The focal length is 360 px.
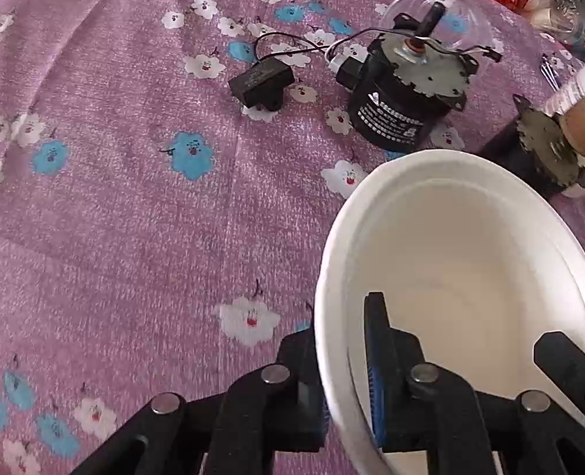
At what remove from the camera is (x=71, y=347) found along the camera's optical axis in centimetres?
13.5

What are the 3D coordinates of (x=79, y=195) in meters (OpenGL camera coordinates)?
(-0.110, 0.018, -0.159)

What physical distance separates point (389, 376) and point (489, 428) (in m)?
0.028

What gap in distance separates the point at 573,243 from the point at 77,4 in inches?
14.46

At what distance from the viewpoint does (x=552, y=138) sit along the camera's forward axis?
16.9 centimetres

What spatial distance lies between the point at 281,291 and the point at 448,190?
0.089 metres

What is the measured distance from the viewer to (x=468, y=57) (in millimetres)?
175

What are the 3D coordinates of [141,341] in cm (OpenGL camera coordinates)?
(-6.7, -4.6, -14.4)

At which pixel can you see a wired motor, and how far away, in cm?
(397, 90), 16.7 cm

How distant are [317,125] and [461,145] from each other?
10.3cm

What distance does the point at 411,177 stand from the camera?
137mm

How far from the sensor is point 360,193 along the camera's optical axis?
0.122 m

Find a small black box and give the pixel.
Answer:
(257, 87)

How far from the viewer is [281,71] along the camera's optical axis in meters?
0.183

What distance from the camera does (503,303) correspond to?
15.9cm

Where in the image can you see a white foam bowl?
(467, 283)

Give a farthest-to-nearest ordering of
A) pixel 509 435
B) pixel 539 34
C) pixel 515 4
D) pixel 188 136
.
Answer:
pixel 515 4 > pixel 539 34 > pixel 188 136 > pixel 509 435

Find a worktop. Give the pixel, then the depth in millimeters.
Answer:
(105,190), 163 millimeters

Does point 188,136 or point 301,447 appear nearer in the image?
point 301,447

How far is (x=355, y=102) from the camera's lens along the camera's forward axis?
0.198 metres

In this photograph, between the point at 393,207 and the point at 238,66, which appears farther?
the point at 238,66
